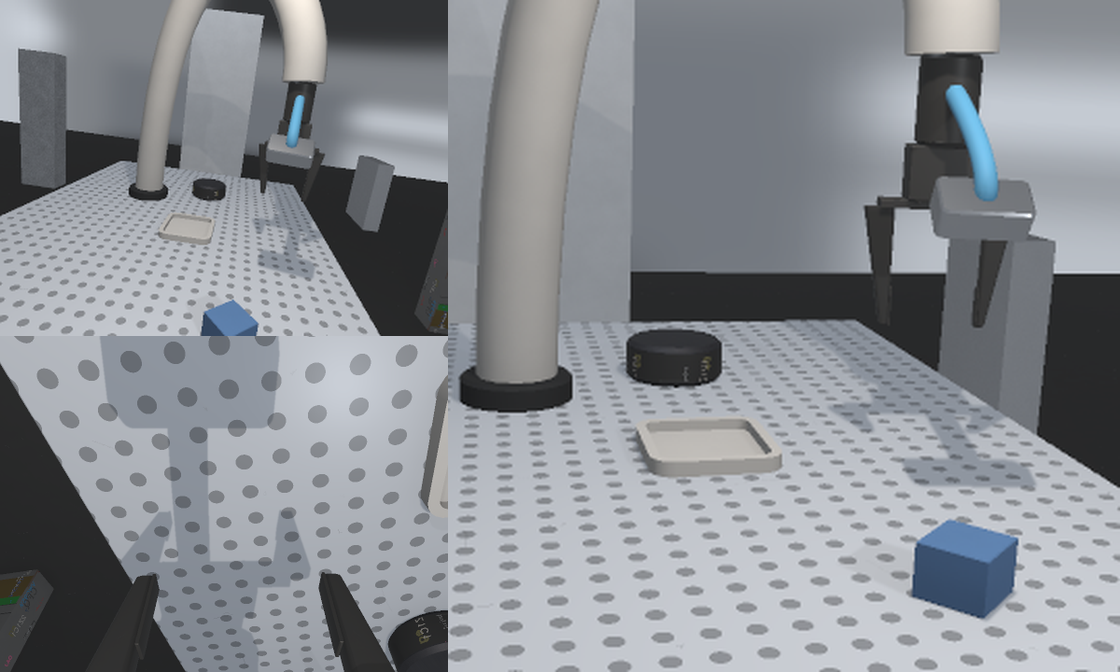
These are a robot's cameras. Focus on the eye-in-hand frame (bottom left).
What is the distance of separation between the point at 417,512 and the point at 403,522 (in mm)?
12

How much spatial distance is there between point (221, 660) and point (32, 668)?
1.699m

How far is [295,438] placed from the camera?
0.635 ft

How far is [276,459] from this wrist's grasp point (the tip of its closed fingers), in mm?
97

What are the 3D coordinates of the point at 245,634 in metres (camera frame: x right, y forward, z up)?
(0.020, 0.322, -0.124)

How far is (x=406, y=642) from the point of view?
11.39 inches

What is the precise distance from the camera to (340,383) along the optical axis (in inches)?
6.82

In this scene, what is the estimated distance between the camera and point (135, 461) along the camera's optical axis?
0.207 m

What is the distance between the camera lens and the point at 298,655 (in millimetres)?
344

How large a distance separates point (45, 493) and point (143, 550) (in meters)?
0.873

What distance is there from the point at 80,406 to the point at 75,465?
0.040 metres

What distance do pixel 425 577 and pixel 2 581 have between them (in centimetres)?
132.0

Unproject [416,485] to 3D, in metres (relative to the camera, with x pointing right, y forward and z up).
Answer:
(0.124, 0.211, 0.012)

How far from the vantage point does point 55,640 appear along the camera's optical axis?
1493 millimetres

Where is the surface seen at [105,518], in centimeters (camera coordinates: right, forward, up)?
(-8.1, 23.6, -1.0)

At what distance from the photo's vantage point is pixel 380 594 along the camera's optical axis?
0.279 metres

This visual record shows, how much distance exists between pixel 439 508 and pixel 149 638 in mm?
1452

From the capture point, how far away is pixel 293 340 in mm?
162

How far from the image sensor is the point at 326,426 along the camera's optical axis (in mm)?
188
